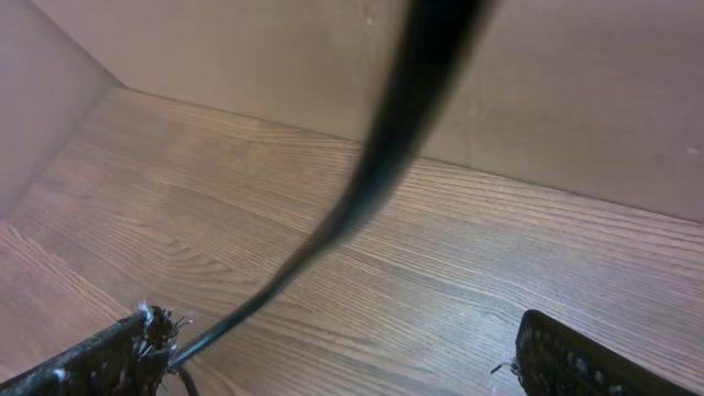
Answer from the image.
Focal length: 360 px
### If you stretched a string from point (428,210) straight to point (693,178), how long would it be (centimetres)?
That's roughly 26.4 centimetres.

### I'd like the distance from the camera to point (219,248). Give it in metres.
Somewhere near 0.552 metres.

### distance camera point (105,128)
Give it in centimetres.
Roughly 80.4 centimetres.

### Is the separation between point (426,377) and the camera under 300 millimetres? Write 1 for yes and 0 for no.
0

